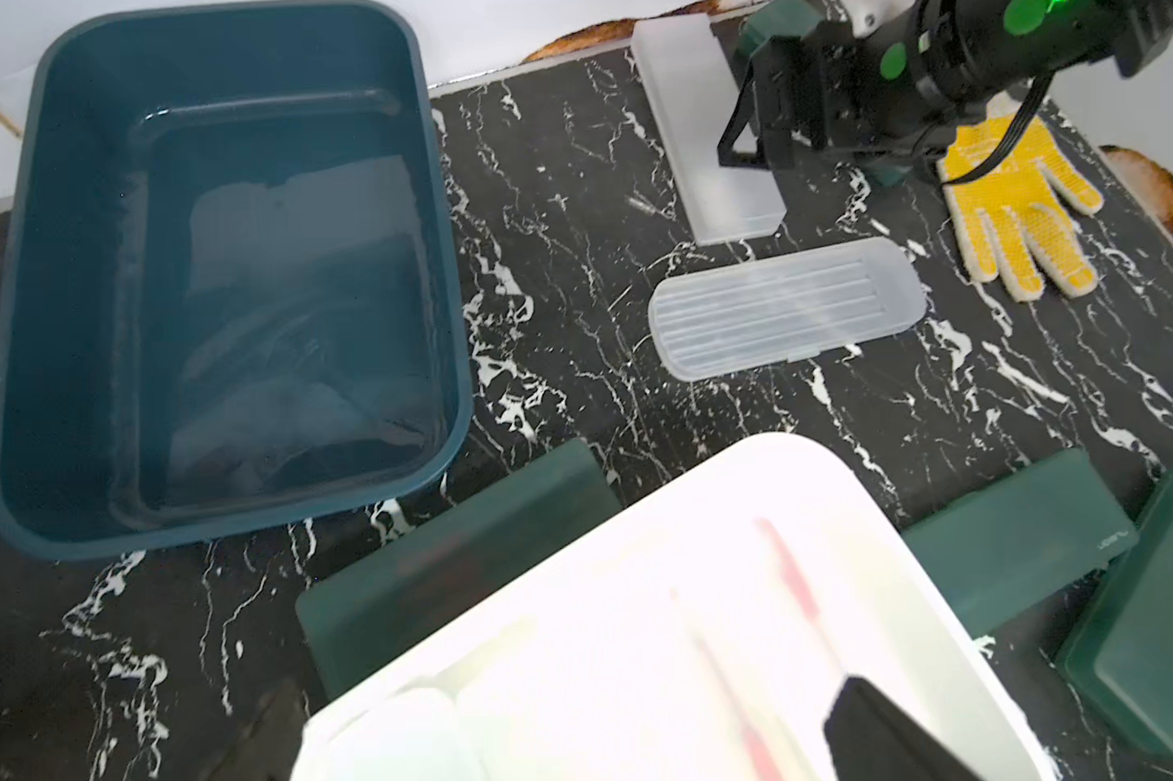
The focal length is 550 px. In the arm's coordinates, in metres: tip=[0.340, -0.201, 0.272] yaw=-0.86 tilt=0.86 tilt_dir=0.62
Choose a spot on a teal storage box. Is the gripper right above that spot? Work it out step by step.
Teal storage box: pixel (20, 263)
Where the gripper would land: (528, 656)
Gap right in the image: about -0.298 m
Gap up in the image: about 0.198 m
Image right, in the arm's axes = (cos(yaw), sin(yaw)) = (cos(-0.86), sin(-0.86)) = (0.652, -0.758)
Image up, in the arm's axes = (-sin(yaw), cos(yaw)) = (0.758, 0.652)
Move = gap right * image right + gap up * image up = -0.298 * (0.652, -0.758) + 0.198 * (0.758, 0.652) = (-0.044, 0.355) m
New position = tip + move = (0.340, -0.201) + (-0.044, 0.355) = (0.296, 0.154) m
Length of the move = sqrt((-0.044)^2 + 0.355^2) = 0.358 m
Lined up (within 0.02 m)? 0.358 >= 0.02, so no
